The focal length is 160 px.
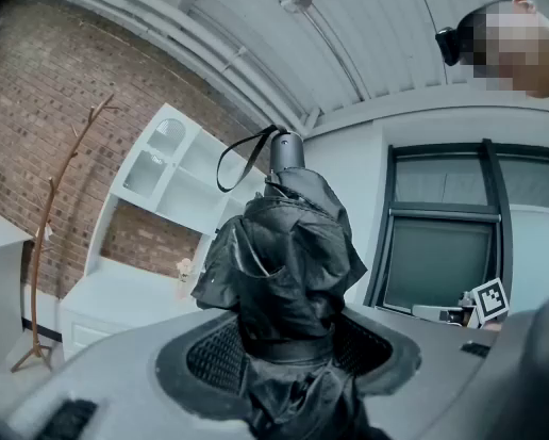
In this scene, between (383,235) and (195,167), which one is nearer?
(383,235)

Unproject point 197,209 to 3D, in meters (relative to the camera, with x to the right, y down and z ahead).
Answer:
(-0.625, -0.089, 1.248)

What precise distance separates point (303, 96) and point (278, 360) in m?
2.06

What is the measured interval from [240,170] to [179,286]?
0.97 meters

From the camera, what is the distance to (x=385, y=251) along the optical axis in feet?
3.35

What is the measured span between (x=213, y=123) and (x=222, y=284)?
5.512 feet

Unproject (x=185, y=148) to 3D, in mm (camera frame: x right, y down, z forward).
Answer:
(-584, -466, 948)

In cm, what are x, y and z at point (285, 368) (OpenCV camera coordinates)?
(0.4, 7.5, 6.3)

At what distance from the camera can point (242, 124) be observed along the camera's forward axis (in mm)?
1550

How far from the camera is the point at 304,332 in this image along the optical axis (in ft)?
0.21

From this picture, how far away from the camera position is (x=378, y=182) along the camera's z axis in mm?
1010

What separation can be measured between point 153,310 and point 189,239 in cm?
67.3

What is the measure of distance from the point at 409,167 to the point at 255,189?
152.5cm

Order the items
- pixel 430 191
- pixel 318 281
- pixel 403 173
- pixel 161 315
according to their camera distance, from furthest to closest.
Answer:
pixel 403 173 > pixel 430 191 > pixel 161 315 > pixel 318 281

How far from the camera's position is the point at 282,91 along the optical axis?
1.52m

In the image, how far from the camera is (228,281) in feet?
0.26

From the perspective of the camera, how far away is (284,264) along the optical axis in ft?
0.22

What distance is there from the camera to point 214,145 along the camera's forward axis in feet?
3.77

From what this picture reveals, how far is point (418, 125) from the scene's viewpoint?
3.157 feet

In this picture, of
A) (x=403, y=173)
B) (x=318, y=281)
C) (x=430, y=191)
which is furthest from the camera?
(x=403, y=173)

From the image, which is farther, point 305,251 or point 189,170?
point 189,170

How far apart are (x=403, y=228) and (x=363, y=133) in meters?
0.96

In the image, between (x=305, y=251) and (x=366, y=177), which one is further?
(x=366, y=177)
